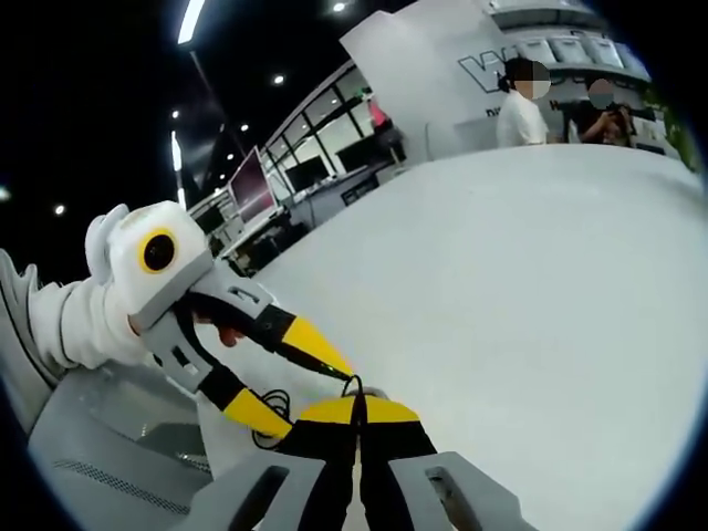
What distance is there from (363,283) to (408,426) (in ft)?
0.783

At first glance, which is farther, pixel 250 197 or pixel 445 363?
pixel 250 197

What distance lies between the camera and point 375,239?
1.381ft

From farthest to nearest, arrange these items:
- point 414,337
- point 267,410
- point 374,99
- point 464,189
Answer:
point 374,99
point 464,189
point 414,337
point 267,410

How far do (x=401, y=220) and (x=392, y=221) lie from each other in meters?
0.023

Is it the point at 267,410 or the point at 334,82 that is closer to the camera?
the point at 267,410

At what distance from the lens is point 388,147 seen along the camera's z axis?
217.9 centimetres

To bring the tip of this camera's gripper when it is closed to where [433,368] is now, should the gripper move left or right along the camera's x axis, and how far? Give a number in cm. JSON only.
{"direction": "right", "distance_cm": 5.2}

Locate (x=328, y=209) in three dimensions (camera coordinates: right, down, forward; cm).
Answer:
(-27.6, -69.3, 218.0)

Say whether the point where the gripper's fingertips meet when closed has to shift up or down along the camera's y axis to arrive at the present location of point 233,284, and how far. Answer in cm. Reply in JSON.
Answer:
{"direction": "up", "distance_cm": 5.9}

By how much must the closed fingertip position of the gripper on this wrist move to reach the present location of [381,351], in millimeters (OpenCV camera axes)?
(17, -1, 70)

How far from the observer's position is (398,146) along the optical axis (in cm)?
220.4

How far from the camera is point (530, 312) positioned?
14.8 centimetres

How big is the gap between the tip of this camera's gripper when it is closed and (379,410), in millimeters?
40

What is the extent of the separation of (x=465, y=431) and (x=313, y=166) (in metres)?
2.906

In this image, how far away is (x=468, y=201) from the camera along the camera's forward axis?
38.3 centimetres

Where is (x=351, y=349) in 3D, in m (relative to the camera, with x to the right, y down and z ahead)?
(-0.005, 0.064, 0.215)

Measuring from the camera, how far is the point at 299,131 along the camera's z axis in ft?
11.643

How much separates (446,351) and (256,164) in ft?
2.574

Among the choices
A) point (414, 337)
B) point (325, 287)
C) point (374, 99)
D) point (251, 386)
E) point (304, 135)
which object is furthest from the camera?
point (304, 135)

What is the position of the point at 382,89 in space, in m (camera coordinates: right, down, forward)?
(0.264, -1.985, 1.805)

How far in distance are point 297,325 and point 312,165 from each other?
9.259 feet

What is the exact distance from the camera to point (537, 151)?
515mm

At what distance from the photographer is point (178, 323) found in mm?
121

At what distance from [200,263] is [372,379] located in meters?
0.154

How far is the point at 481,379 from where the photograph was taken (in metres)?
0.129

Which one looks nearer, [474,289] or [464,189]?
[474,289]
